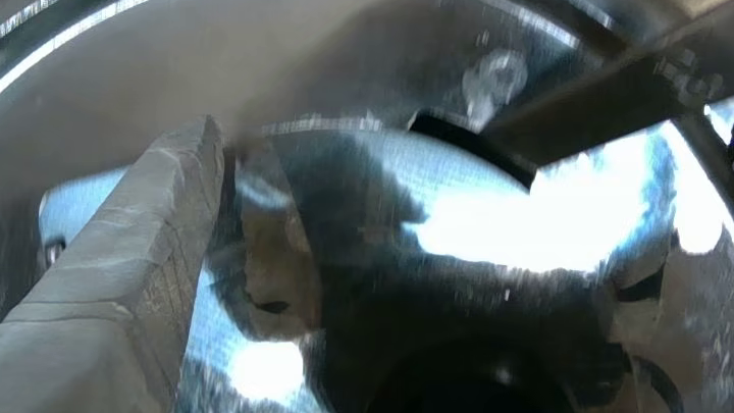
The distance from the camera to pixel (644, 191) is 0.11 metres.
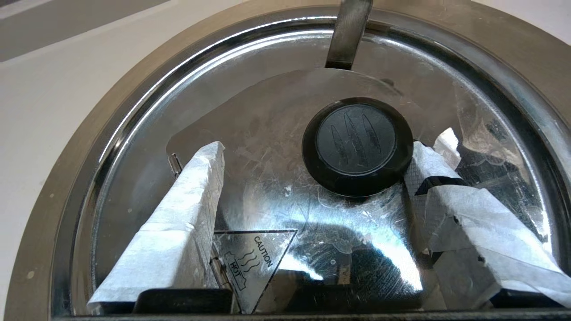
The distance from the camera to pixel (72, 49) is 0.23 metres.
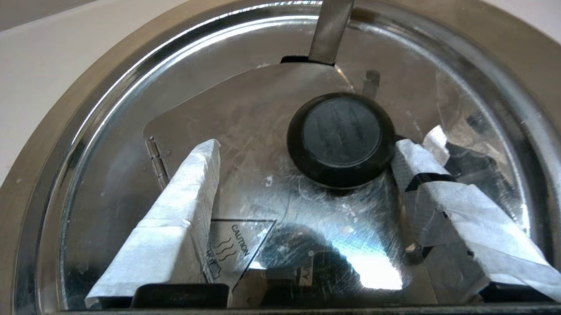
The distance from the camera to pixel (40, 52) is 0.20 metres.
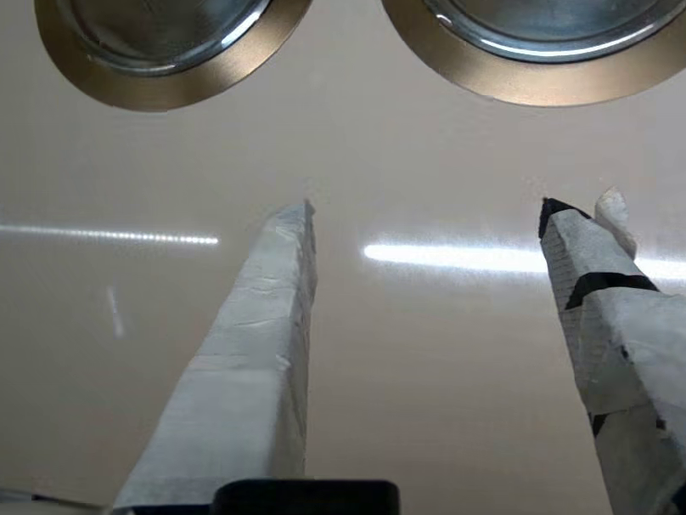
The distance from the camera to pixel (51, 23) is 0.59 metres.
